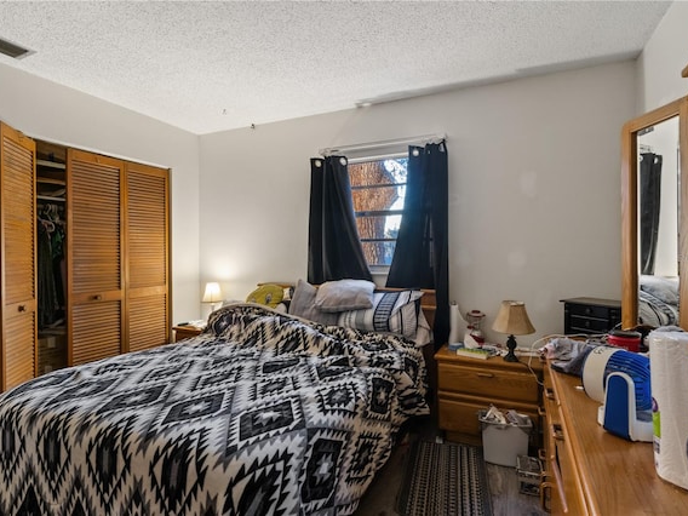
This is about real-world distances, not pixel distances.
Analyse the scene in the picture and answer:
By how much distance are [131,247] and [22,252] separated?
914 millimetres

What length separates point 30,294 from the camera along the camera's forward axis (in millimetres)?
2417

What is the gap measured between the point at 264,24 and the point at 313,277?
1908mm

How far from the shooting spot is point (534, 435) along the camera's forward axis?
216 cm

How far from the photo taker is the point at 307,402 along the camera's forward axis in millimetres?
1463

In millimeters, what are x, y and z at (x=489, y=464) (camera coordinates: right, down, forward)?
(856, 1216, 2127)

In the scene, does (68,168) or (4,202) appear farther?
(68,168)

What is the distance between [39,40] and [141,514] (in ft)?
8.78

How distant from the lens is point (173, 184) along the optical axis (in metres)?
3.63

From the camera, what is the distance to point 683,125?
127 cm

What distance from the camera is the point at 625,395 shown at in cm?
90

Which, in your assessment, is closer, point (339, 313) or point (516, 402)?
point (516, 402)

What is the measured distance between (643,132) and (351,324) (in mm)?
1913

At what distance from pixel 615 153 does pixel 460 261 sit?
1206 mm

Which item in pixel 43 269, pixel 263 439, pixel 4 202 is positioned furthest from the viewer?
pixel 43 269

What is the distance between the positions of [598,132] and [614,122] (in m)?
0.10

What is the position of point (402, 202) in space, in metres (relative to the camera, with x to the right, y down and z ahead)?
(0.50, -0.47, 3.05)

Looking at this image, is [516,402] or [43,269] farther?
[43,269]

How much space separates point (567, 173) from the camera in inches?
99.6

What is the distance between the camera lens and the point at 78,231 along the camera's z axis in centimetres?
280

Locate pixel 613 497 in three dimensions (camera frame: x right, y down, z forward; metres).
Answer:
(0.51, 0.45, 0.69)

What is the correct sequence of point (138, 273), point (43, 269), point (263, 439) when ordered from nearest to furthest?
point (263, 439), point (43, 269), point (138, 273)

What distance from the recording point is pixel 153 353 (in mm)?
2174
